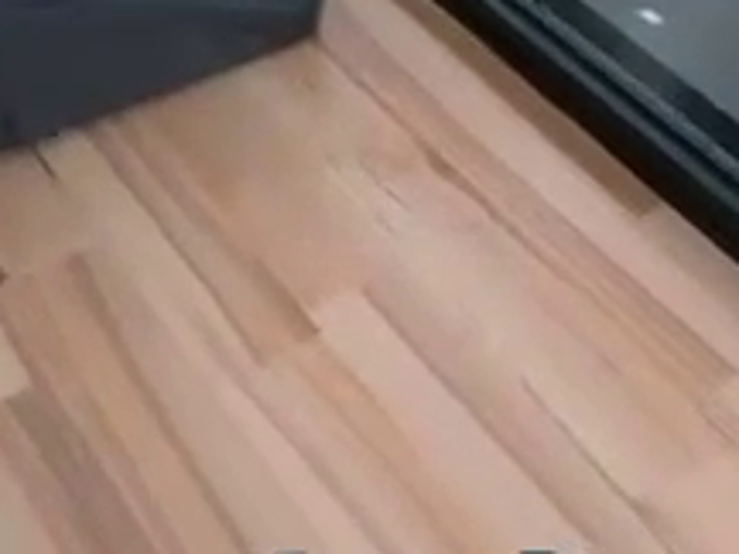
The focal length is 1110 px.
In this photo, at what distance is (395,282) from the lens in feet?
1.368

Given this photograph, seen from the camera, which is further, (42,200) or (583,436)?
(42,200)

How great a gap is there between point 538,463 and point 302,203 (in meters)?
0.145

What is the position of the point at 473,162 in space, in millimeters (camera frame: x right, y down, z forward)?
(42, -46, 466)

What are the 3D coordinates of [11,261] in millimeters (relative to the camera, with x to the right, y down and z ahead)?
(-133, -5, 409)

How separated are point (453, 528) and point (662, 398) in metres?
0.094

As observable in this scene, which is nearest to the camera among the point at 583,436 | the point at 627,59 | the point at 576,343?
the point at 583,436

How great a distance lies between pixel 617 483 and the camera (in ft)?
1.188

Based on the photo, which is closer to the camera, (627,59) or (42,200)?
(42,200)

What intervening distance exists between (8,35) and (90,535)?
0.201 metres

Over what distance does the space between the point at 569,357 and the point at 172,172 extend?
17.3 centimetres

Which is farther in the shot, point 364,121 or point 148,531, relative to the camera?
point 364,121

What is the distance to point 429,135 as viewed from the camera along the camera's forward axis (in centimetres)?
47.6

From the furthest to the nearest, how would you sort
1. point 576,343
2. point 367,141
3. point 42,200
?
1. point 367,141
2. point 42,200
3. point 576,343

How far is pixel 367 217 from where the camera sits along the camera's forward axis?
1.441ft

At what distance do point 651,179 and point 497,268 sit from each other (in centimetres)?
8.4

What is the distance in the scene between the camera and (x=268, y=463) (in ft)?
1.170

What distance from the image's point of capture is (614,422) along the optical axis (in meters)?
0.379

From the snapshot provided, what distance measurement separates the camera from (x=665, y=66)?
76.21 inches

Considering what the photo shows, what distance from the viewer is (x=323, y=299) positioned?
0.407m

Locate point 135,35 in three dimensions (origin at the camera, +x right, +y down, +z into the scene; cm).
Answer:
(-9.5, -9.6, 45.7)

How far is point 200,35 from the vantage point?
1.562 ft

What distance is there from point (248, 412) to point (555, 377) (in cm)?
10.8
